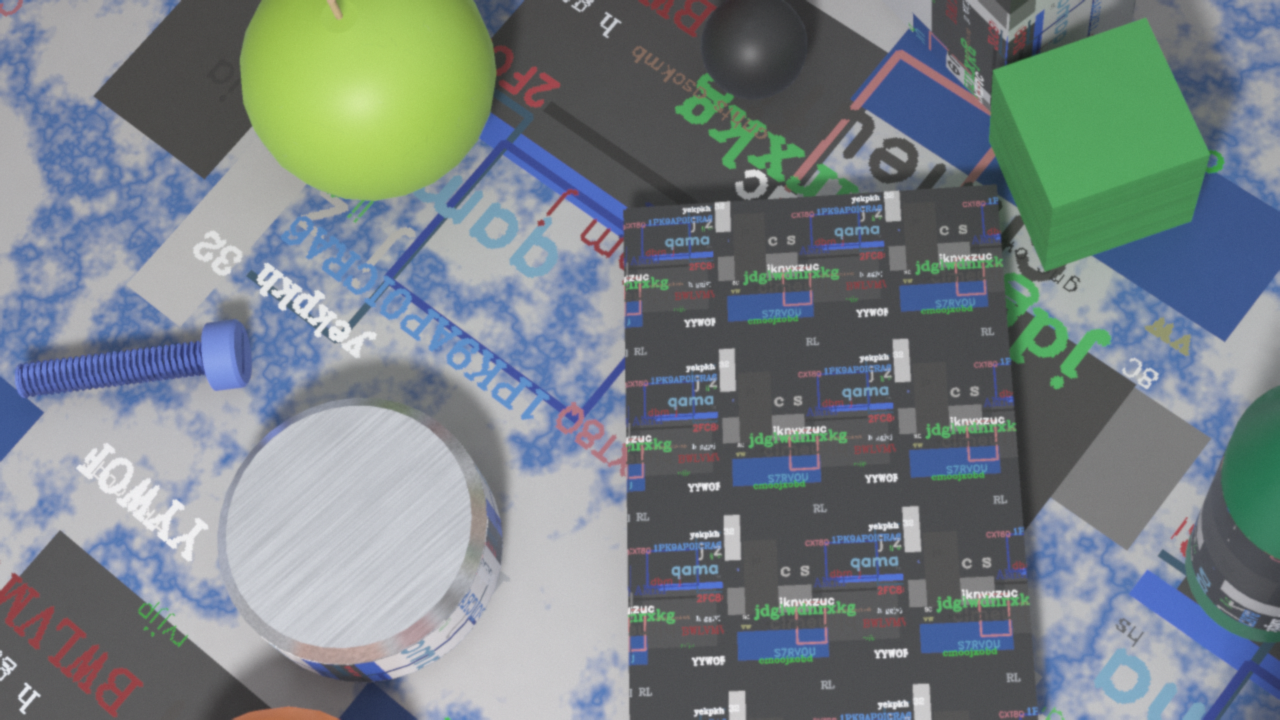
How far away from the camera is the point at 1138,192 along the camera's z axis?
0.67 m

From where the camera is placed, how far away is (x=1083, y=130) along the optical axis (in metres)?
0.66

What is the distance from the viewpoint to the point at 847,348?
0.69 meters

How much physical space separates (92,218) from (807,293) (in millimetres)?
252

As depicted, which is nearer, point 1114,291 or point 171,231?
point 1114,291

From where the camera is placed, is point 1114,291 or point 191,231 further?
point 191,231

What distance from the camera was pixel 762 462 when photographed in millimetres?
676

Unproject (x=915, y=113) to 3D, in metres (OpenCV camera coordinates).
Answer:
(0.092, -0.083, 0.727)

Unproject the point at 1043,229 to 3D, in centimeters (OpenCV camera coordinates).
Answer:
(12.6, -4.1, 68.0)

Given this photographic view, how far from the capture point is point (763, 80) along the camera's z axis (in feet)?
2.33

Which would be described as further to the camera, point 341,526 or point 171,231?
point 171,231

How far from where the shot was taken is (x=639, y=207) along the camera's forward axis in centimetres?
71.1

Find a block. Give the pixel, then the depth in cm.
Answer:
[1096, 144], 66.1 cm

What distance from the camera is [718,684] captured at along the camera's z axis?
0.65m

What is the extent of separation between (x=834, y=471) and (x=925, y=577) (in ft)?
0.14

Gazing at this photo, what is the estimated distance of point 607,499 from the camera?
694 millimetres

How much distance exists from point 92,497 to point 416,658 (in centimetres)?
13.1

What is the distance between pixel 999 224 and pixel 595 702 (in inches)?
7.80
